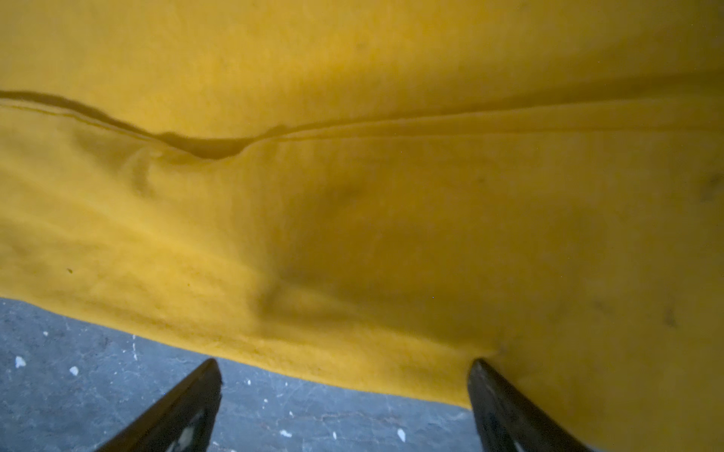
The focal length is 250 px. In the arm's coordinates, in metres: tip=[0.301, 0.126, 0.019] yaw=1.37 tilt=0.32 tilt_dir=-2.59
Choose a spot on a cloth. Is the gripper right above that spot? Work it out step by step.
Cloth: pixel (441, 190)
Where the gripper would land: (356, 358)
Offset right in the image ≈ 0.028 m
Offset up in the image ≈ 0.063 m
Image right, in the arm's axes = (cos(yaw), sin(yaw)) = (cos(1.37), sin(1.37)) = (0.199, 0.980)
Image up, in the arm's axes = (-sin(yaw), cos(yaw)) = (-0.980, 0.199)
Move = offset right × image right + offset up × image up = 0.028 × (0.199, 0.980) + 0.063 × (-0.980, 0.199) = (-0.056, 0.040) m
Goal = tip + move = (0.301, 0.126) + (-0.056, 0.040) = (0.245, 0.166) m
Length of the move = √((-0.056)² + 0.040²) = 0.069 m
Lined up (within 0.02 m)? 0.069 ≥ 0.02, so no
